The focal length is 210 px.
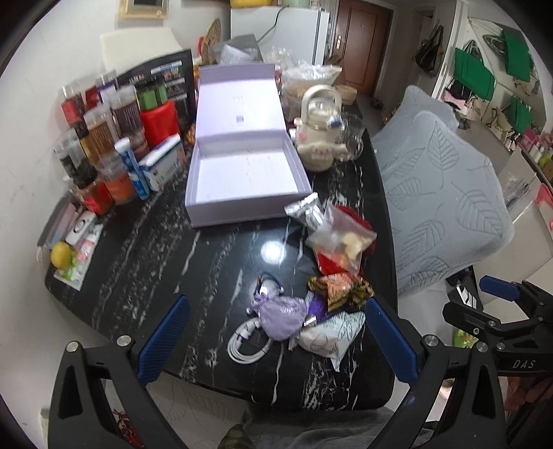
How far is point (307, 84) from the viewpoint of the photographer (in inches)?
19.65

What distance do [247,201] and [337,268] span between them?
0.592 feet

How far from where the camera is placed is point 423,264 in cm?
37.0

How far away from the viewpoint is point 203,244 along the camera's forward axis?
356 millimetres

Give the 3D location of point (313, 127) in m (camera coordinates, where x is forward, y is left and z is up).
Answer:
(0.382, -0.076, 0.211)

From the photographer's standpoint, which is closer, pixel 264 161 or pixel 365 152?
pixel 264 161

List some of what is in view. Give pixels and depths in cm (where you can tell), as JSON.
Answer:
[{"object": "leaf-print cushion", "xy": [446, 193], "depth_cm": 35.8}, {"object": "clear bag", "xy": [340, 235]}, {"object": "black marble tabletop", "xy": [145, 276], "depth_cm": 31.3}, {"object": "white printed sachet", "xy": [328, 337], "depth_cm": 23.4}, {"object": "open lilac box", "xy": [242, 173], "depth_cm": 46.0}, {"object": "patterned brocade pouch", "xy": [340, 290], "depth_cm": 26.2}]

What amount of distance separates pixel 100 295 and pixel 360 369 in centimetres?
45.6

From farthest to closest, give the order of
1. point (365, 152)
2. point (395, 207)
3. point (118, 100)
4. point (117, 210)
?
point (365, 152) > point (395, 207) > point (117, 210) > point (118, 100)

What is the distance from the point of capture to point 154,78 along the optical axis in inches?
12.27

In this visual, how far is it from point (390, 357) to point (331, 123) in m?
0.396

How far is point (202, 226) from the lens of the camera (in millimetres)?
378

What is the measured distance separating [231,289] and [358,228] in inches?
8.60

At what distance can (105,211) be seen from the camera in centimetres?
37.8

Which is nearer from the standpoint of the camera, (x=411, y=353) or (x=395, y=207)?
(x=411, y=353)

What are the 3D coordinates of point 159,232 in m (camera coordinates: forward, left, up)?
(0.364, 0.223, 0.002)

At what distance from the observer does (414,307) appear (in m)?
1.050

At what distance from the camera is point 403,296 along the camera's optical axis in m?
0.411
